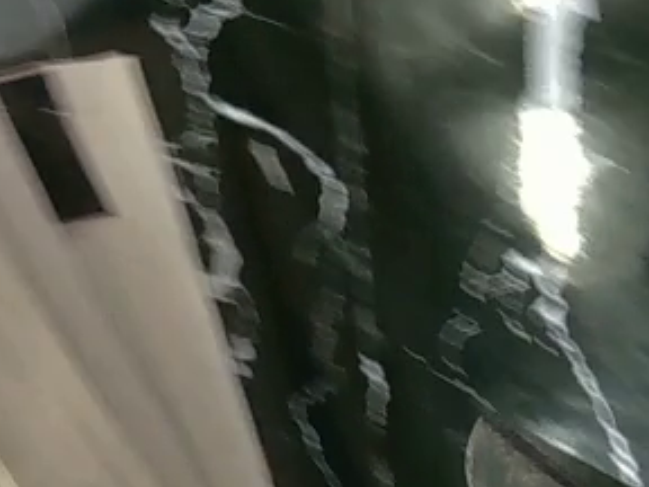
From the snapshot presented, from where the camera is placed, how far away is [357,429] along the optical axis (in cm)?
22.8

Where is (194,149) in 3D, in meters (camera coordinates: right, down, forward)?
(-0.032, -0.023, 0.217)

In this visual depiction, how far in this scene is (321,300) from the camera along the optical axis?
0.705 feet

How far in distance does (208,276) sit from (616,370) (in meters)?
0.105

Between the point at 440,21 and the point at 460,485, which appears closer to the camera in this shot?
the point at 440,21

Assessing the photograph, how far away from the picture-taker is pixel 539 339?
18.5 centimetres

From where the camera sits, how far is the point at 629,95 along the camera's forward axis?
6.11 inches

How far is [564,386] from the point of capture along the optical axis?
0.613 ft

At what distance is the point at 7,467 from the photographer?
146 mm

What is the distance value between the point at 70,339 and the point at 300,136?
0.067m

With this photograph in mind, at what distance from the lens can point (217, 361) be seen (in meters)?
0.230

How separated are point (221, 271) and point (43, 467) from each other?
0.089 meters

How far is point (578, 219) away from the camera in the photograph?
17.0cm

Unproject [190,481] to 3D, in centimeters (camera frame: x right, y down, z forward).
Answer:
(-2.8, 5.0, 17.9)

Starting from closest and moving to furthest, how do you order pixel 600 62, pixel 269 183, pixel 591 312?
1. pixel 600 62
2. pixel 591 312
3. pixel 269 183

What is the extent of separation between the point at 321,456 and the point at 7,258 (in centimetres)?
11.3

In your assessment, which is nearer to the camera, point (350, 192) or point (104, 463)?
point (104, 463)

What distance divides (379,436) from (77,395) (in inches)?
3.53

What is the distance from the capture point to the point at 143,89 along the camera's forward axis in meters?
0.215

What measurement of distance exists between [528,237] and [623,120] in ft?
0.097

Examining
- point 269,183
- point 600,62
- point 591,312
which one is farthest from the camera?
point 269,183

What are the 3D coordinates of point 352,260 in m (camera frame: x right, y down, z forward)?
(0.006, 0.004, 0.204)

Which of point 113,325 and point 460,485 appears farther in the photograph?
point 460,485
